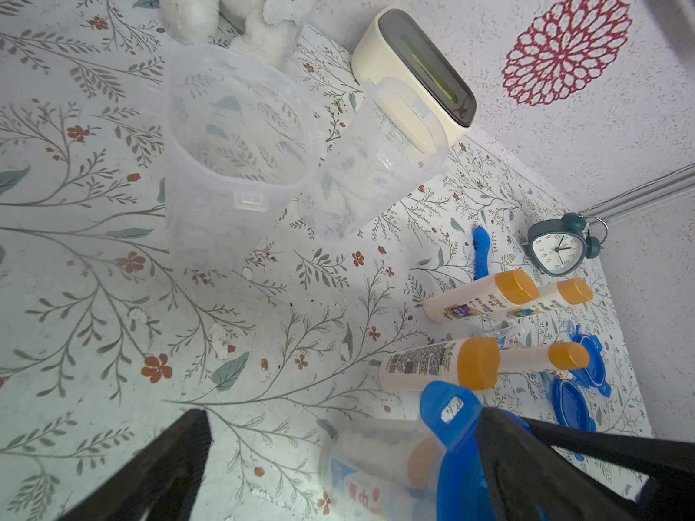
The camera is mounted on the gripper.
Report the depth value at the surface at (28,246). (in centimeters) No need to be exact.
About 19 cm.

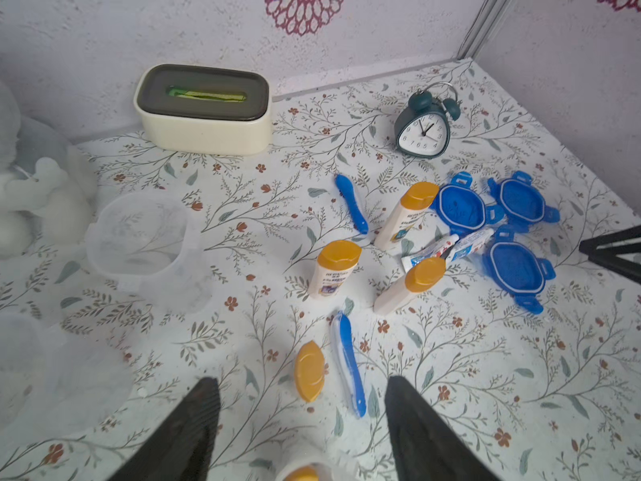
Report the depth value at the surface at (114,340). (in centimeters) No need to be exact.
About 30 cm.

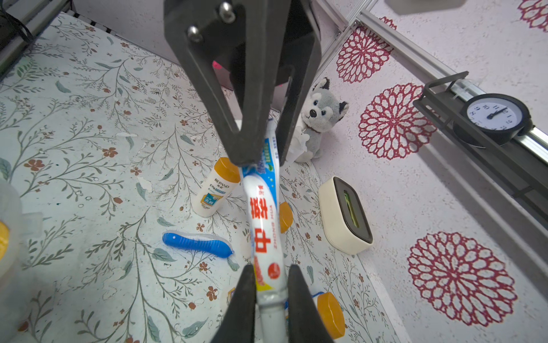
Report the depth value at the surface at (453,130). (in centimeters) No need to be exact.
About 39 cm.

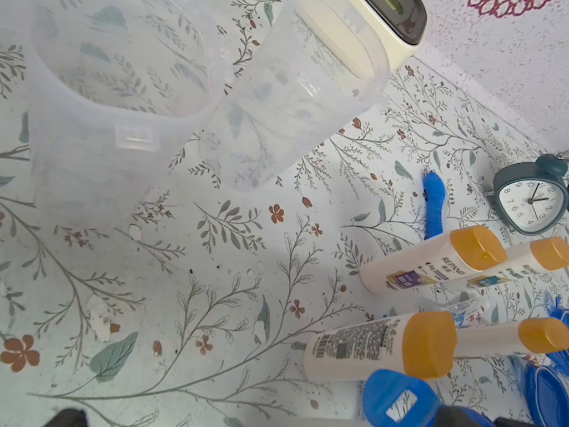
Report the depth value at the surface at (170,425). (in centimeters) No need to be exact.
About 23 cm.

